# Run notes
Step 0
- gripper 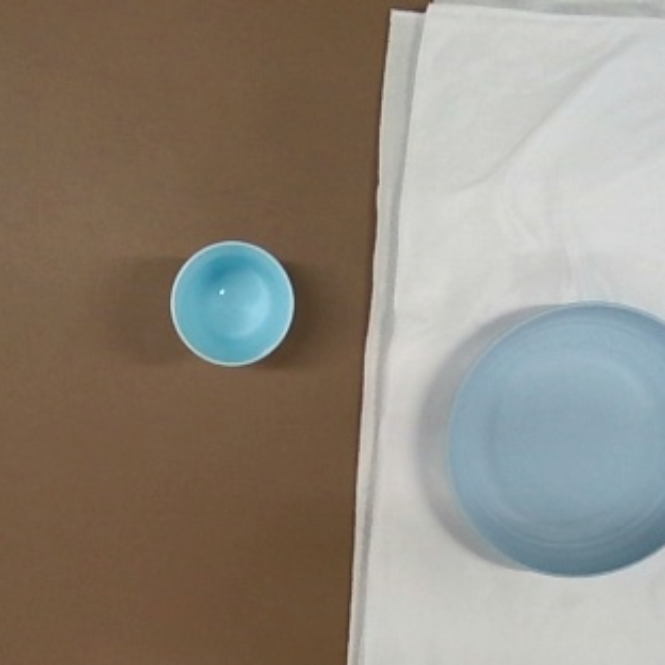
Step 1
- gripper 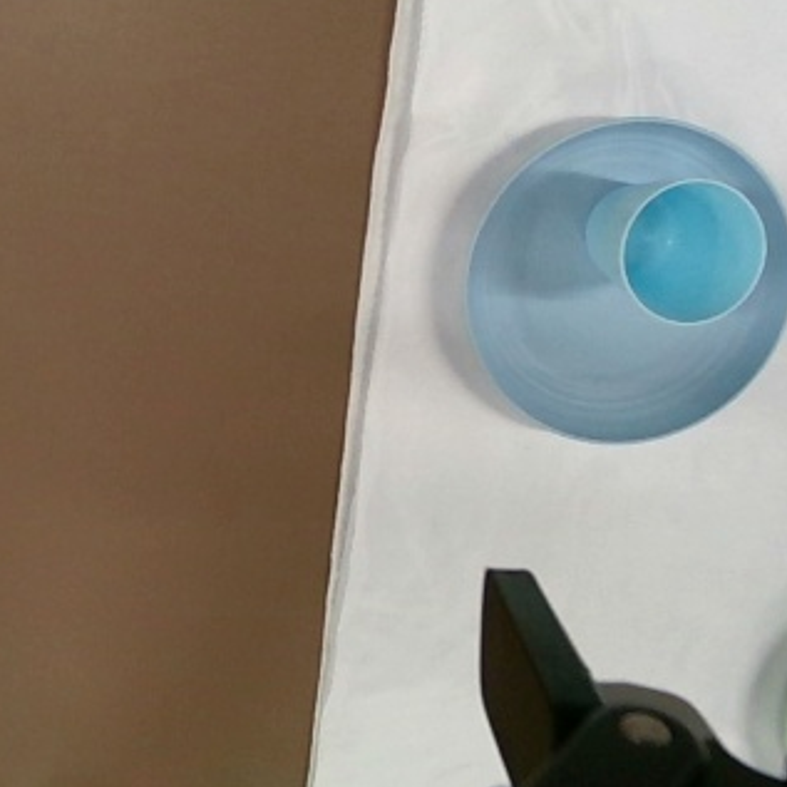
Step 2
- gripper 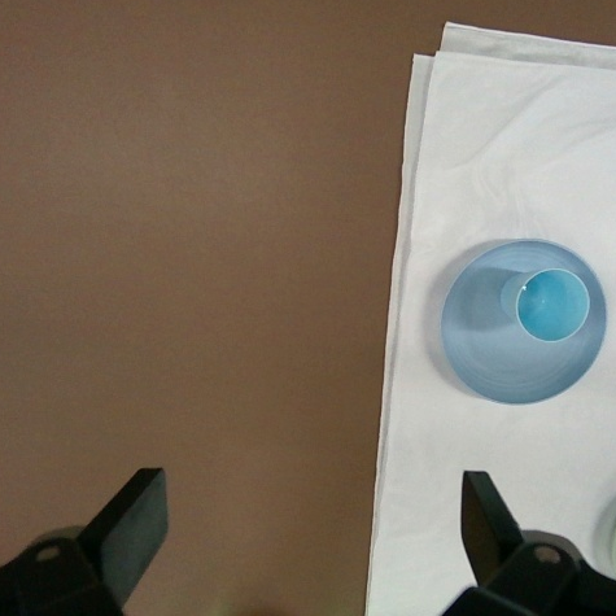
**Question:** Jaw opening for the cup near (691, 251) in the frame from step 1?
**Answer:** Somewhere near 91 mm.

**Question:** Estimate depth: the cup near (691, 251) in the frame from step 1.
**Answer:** That's 537 mm.

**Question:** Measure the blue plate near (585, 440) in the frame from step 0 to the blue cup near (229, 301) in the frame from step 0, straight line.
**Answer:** ~275 mm

